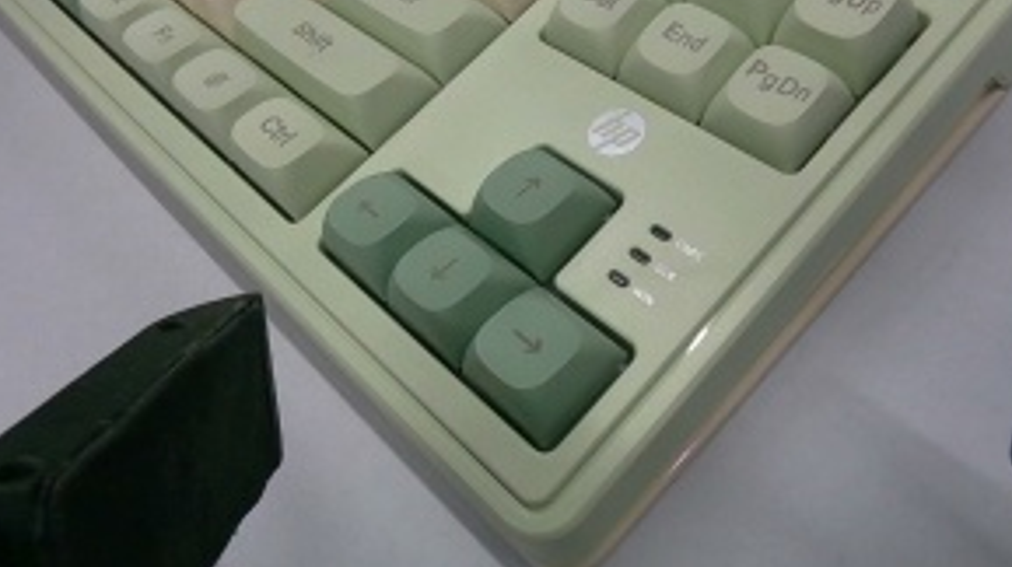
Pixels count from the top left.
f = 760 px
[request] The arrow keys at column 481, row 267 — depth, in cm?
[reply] 11.5 cm.
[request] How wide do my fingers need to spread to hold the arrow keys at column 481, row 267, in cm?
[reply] 1.6 cm.
